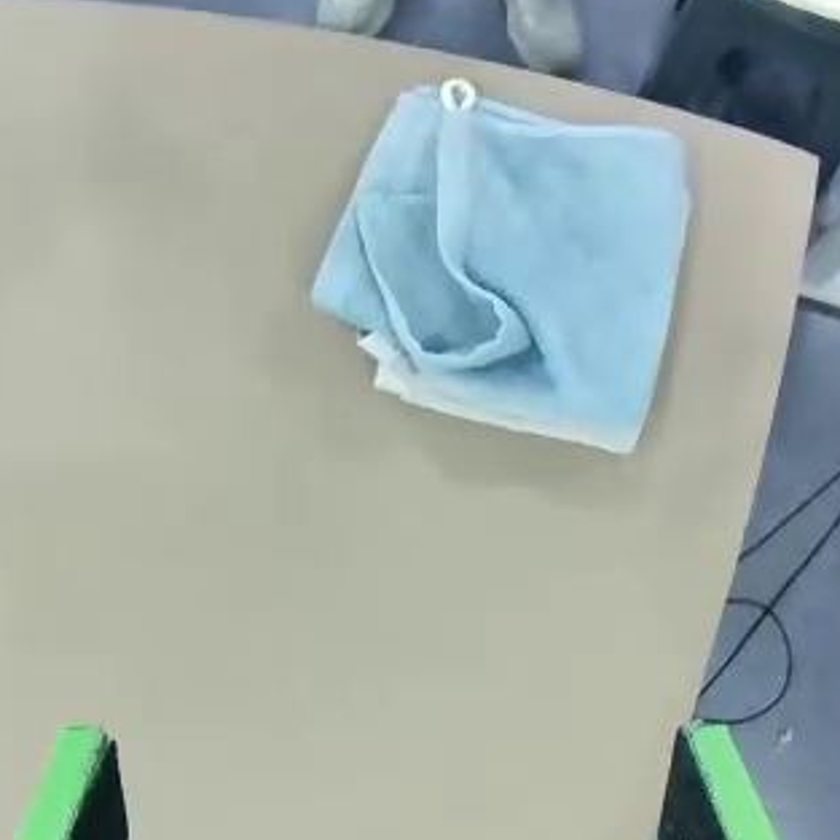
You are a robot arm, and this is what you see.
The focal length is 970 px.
The width across the towel near (503, 256) works out to 204 mm.
The depth of the towel near (503, 256) is 527 mm.
